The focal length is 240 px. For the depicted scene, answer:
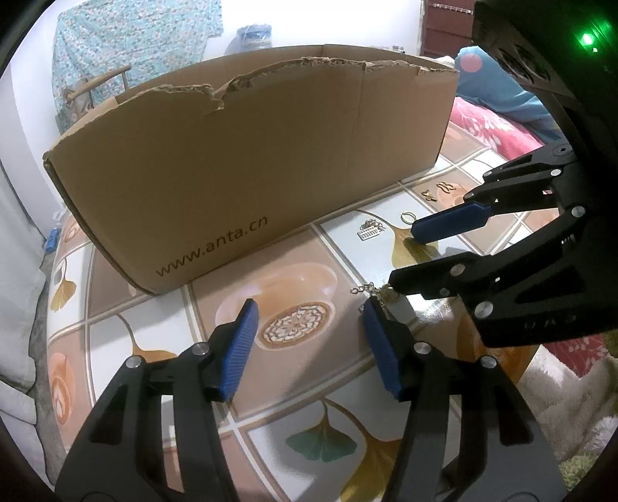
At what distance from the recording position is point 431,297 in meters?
0.106

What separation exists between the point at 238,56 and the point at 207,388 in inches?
13.06

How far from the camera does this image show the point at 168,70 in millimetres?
1106

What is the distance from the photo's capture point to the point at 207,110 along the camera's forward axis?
77 mm

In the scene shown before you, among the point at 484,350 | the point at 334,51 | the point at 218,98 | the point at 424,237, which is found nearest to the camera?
the point at 218,98

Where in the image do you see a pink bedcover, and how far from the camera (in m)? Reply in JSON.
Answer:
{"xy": [498, 128], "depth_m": 0.290}

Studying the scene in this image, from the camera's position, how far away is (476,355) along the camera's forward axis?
4.03 inches

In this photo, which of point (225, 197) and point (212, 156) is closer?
point (212, 156)

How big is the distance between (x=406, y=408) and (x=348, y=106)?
6.42 inches

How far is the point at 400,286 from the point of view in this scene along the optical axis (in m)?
0.124

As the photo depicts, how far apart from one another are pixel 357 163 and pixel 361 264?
6.9cm

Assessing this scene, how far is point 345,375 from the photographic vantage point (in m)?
0.104

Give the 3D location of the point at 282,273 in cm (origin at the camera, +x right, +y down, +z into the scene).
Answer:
(-1.8, 1.7, 14.5)

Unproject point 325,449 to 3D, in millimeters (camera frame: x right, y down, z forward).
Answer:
(6, 94, 79)

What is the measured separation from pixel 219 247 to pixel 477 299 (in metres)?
0.136

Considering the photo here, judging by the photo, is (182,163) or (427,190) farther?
(427,190)

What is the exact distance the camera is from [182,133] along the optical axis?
3.07 inches

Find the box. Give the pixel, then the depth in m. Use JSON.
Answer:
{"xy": [251, 174], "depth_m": 0.114}

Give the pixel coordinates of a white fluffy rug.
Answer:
[572, 390]

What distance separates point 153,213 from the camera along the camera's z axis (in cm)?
9.4
